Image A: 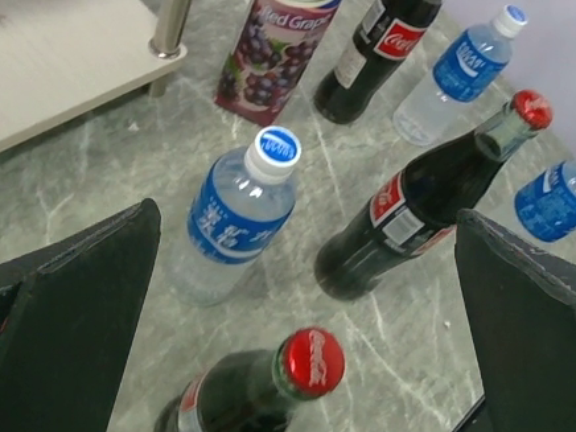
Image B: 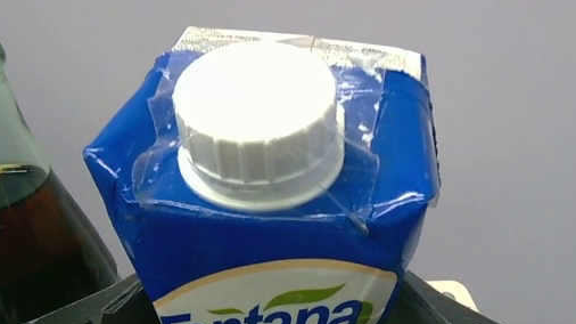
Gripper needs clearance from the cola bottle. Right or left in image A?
left
